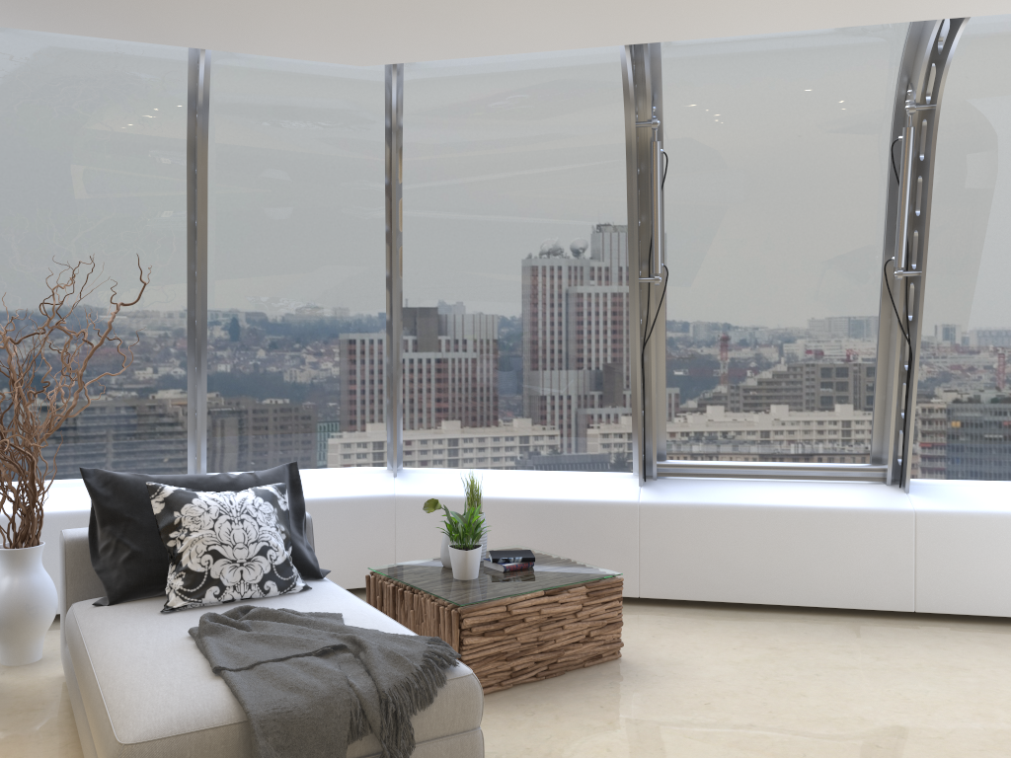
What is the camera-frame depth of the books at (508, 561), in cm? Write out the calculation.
Edges: (487, 560), (535, 558)
True size across the line of sight ~ 24.6 cm
Size in pixels = sqrt((535 - 487)**2 + (560 - 558)**2) = 48 px
Focal length ~ 880 px
Distance = focal length * true size / size in pixels = 880 * 24.6 / 48 = 451.0 cm
